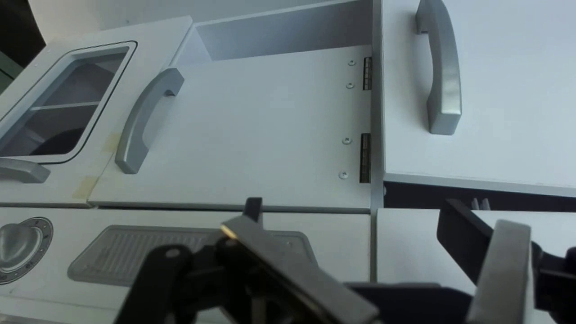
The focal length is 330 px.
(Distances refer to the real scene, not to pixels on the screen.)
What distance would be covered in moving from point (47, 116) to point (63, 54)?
0.157m

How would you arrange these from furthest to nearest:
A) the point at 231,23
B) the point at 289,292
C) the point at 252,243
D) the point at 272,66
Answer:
the point at 231,23 > the point at 272,66 > the point at 252,243 > the point at 289,292

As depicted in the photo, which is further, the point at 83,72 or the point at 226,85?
the point at 83,72

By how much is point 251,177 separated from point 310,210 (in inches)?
2.35

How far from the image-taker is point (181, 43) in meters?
0.450

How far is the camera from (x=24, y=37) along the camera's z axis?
171.0cm

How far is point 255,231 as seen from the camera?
0.386 ft

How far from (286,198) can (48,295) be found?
0.206 m

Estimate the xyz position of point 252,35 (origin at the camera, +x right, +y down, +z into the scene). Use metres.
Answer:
(-0.051, -0.181, 0.463)

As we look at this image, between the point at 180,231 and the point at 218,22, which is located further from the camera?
the point at 218,22

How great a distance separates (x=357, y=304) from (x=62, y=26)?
75.0 centimetres

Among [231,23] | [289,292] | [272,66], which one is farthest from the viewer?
[231,23]

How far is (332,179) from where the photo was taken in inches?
10.08

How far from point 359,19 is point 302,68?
13.6 cm

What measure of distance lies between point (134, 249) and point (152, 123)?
0.454 feet

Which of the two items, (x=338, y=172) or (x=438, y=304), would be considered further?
(x=338, y=172)

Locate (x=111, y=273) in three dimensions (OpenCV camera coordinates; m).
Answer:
(-0.141, 0.087, 0.263)

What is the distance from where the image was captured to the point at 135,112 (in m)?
0.312

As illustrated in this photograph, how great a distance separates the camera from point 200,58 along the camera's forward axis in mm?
477

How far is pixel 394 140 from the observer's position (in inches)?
9.16

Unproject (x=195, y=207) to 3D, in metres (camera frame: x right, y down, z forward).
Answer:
(-0.080, 0.037, 0.282)

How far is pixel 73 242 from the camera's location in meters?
0.291

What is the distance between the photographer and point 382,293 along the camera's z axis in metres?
0.090
